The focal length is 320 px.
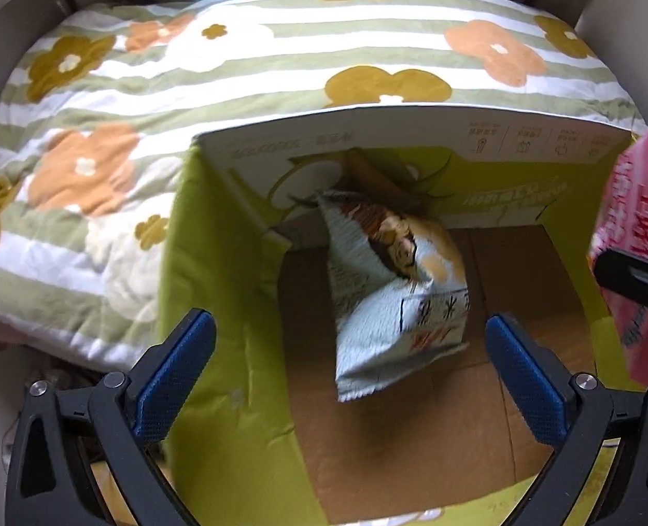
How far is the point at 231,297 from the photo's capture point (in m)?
0.172

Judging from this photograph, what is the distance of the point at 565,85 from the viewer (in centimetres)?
55.4

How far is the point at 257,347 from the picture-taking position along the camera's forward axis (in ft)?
0.629

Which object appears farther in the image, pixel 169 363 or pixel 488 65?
pixel 488 65

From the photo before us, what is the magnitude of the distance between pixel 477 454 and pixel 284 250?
0.699 ft

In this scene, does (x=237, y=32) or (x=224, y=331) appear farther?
(x=237, y=32)

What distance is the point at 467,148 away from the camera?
6.60 inches

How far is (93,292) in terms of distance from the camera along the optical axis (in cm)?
41.6

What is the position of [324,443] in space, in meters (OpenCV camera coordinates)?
(-0.002, 0.125, 0.195)

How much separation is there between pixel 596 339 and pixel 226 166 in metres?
0.316

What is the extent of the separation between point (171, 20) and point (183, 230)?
97.1 centimetres

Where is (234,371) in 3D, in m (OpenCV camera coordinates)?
(-0.048, 0.058, 0.159)

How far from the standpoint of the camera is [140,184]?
1.593 ft

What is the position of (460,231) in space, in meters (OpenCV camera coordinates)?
(0.111, -0.024, 0.242)

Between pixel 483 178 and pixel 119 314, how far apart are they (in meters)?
0.503

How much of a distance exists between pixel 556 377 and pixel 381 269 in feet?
0.362

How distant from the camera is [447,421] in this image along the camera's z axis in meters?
0.196

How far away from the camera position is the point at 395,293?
15.9 centimetres

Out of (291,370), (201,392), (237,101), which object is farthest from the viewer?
(237,101)

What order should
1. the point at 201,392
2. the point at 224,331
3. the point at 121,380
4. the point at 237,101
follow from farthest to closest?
the point at 237,101 → the point at 224,331 → the point at 201,392 → the point at 121,380

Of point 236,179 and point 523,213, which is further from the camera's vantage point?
point 523,213

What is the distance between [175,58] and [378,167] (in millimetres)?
721

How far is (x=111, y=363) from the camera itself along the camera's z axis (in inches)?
16.37
